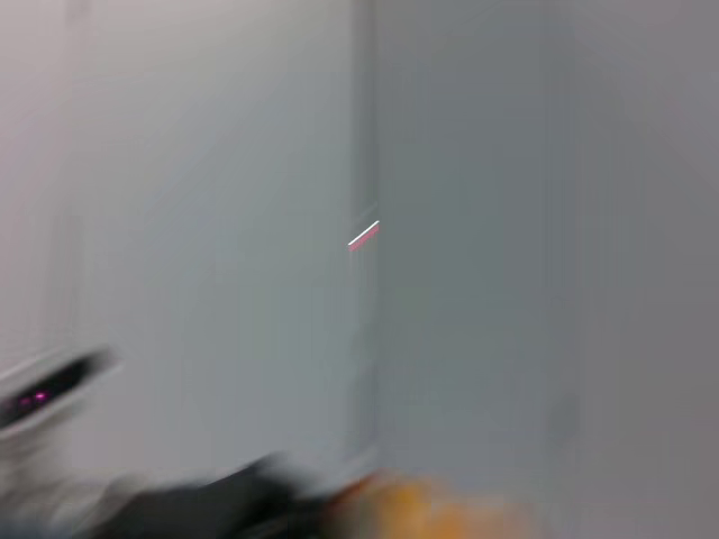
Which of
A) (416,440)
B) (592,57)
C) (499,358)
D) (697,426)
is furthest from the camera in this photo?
(416,440)

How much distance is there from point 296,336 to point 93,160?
0.342 meters

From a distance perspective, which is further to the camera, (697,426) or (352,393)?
(352,393)

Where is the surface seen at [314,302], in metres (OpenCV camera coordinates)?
(-0.075, 0.044, 0.955)

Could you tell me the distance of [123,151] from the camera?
0.838 meters

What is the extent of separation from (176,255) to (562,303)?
477 mm

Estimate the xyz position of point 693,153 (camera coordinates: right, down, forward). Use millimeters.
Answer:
(272, -98, 573)

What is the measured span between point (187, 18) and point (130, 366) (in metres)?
0.443

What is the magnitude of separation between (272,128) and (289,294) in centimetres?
22.9

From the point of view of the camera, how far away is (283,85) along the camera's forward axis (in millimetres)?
936

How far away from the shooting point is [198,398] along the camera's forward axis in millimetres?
874

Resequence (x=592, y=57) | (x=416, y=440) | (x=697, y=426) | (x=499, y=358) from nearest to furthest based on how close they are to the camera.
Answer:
(x=697, y=426) → (x=592, y=57) → (x=499, y=358) → (x=416, y=440)

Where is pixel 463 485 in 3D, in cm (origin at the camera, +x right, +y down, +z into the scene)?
(11.4, 25.4, 80.9)

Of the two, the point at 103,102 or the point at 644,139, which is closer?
the point at 644,139

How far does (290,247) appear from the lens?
0.941 meters

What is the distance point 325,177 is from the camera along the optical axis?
967 millimetres

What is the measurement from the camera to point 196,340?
34.49 inches

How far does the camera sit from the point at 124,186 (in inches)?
33.00

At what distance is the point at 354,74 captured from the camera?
989 millimetres

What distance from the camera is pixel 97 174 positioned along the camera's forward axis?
32.44 inches

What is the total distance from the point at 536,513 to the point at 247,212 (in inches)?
20.18

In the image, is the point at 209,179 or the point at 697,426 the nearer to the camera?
the point at 697,426

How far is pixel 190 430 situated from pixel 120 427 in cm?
8.5
